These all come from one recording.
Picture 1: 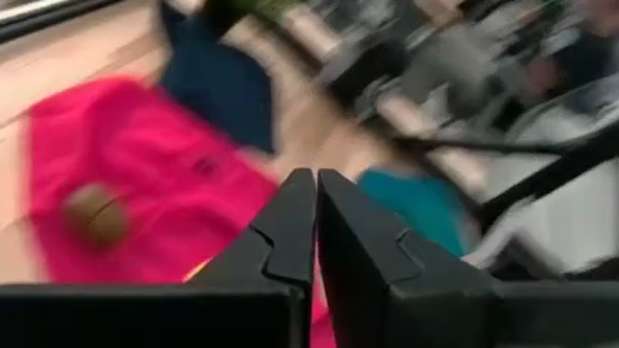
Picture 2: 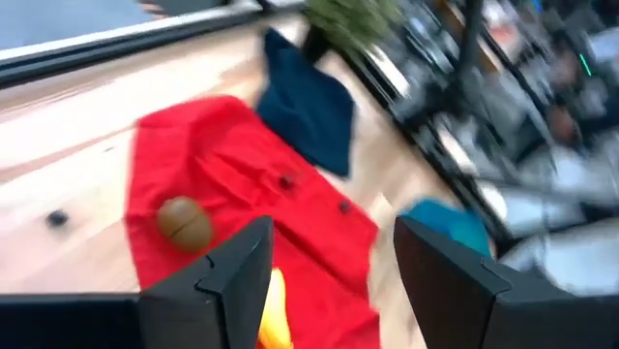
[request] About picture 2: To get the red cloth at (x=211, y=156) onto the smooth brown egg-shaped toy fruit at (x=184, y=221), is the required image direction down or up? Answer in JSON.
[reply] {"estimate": "down"}
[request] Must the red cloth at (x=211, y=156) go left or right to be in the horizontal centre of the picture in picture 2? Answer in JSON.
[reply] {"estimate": "right"}
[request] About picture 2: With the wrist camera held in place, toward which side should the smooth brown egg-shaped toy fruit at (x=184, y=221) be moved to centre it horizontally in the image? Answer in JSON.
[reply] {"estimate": "right"}
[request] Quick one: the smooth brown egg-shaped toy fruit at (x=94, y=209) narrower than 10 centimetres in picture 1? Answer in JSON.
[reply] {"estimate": true}
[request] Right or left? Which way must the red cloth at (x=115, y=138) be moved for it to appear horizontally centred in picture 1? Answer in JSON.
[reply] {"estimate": "right"}
